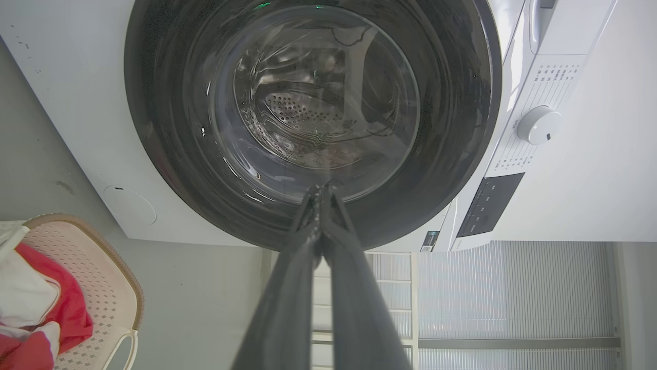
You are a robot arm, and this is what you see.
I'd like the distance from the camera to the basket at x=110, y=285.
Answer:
I'd say 444 mm.
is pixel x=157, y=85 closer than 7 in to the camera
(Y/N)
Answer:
N
